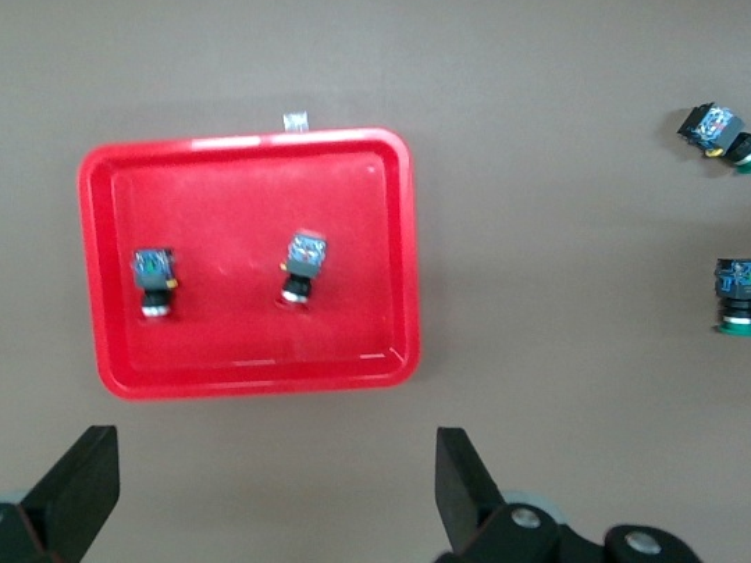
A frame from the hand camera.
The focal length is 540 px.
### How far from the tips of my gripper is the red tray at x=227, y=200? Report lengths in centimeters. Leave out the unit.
41.4

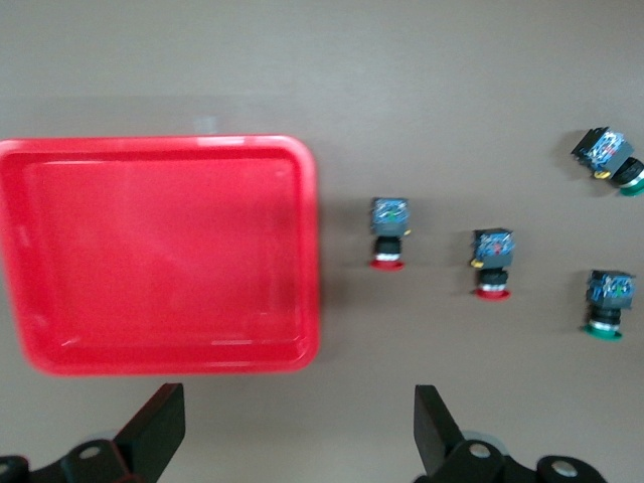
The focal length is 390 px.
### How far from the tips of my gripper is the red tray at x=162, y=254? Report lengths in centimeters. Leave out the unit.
32.5

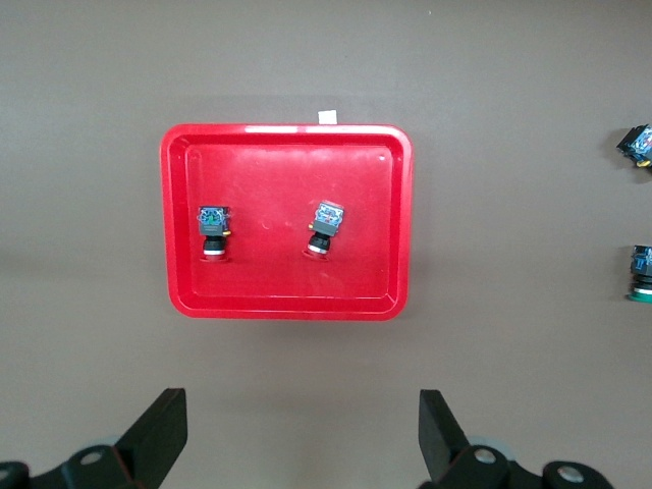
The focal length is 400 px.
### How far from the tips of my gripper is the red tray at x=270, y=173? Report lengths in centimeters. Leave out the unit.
41.9

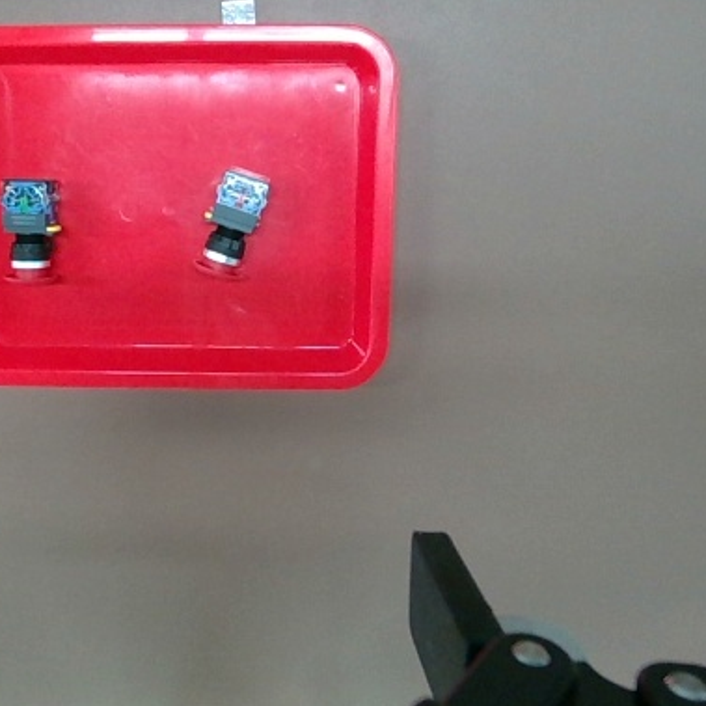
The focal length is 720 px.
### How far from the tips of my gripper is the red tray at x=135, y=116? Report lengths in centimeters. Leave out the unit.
41.7

